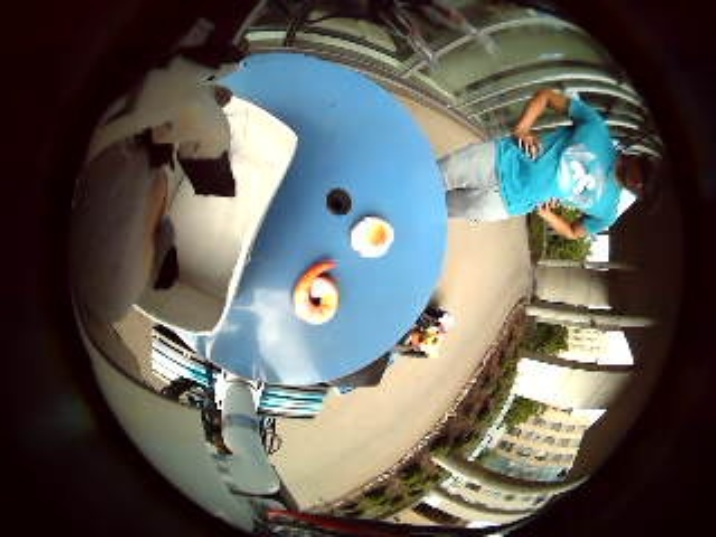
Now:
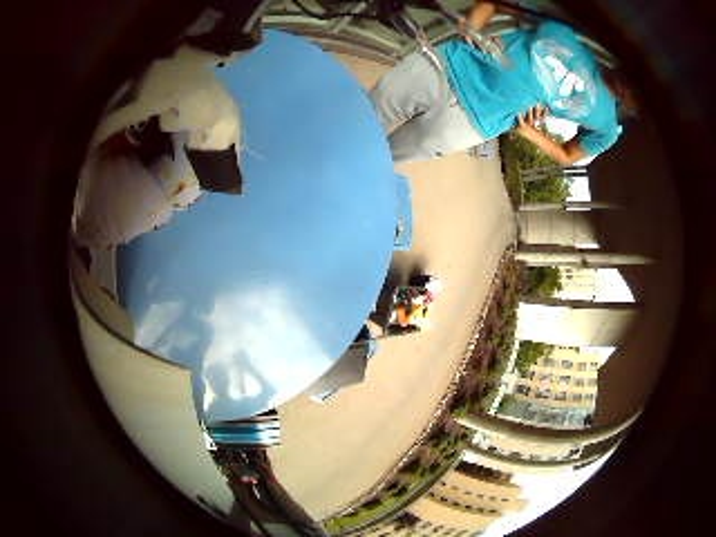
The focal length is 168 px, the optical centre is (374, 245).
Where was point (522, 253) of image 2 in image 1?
[533, 308]
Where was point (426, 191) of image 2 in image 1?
[455, 236]
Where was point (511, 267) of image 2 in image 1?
[520, 320]
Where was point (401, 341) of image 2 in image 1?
[409, 364]
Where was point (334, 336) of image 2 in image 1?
[394, 332]
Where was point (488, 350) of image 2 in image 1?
[482, 397]
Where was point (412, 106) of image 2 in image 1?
[466, 182]
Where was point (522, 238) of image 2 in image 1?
[536, 292]
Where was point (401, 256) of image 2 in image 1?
hidden
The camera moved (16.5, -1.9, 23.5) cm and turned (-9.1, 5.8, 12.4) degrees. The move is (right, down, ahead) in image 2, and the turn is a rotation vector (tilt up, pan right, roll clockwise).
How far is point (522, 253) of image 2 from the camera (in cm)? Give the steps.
In image 1: (533, 308)
Lens distortion: too large to triangulate
Depth ~ 553.8 cm
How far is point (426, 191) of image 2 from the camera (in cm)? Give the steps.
In image 1: (455, 236)
Lens distortion: small
With the camera's turn undone = (455, 236) rotated by (9.1, -5.8, -12.4) degrees = (430, 195)
Parallax in x = 430 - 426 = 4 px, too small to triangulate
Depth ~ 190.0 cm
